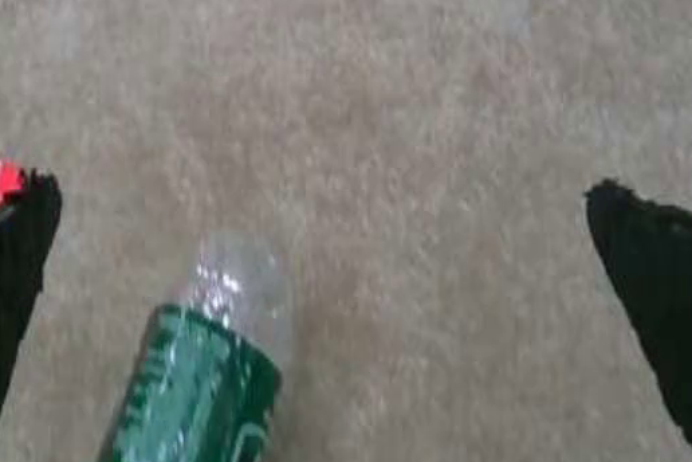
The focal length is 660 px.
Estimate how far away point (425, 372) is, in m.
0.30
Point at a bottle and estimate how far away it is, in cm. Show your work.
Position in the image: (187, 439)
Opposite edges: (116, 416), (260, 454)
Apparent span = sqrt((260 - 116)^2 + (454 - 416)^2) = 149 px
Actual span ≈ 5.5 cm
Depth = focal length * actual span / apparent span = 660 * 5.5 / 149 = 24.4 cm
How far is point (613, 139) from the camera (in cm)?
34.6
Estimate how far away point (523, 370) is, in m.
0.30
